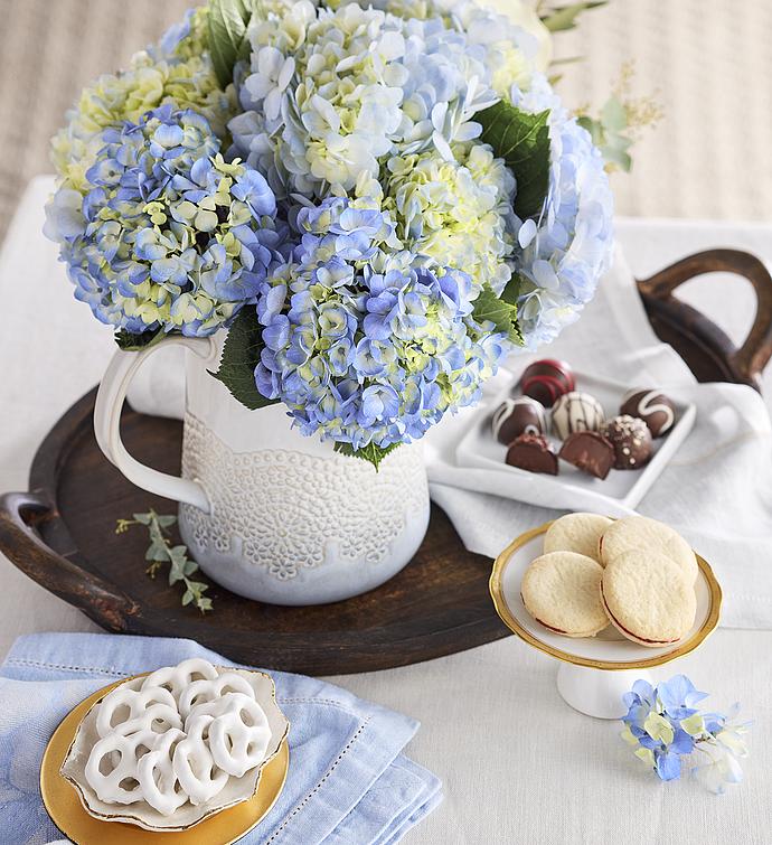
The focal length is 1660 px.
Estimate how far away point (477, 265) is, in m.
0.947
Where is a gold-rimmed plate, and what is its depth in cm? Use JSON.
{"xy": [604, 641], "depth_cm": 97.0}
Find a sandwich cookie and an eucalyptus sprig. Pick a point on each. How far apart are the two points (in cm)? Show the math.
Sandwich cookie: pixel (648, 543), depth ≈ 99.0 cm
Eucalyptus sprig: pixel (169, 556), depth ≈ 111.4 cm
Gap across the image ≈ 30.2 cm
Depth gap = 111.4 − 99.0 = 12.4 cm
Straight-line distance = √(gap across the image² + depth gap²) = √(30.2² + 12.4²) = 32.6 cm
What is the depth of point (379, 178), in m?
0.935
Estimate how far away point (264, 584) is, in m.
1.075
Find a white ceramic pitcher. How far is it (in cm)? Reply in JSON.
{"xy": [271, 491], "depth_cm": 103.7}
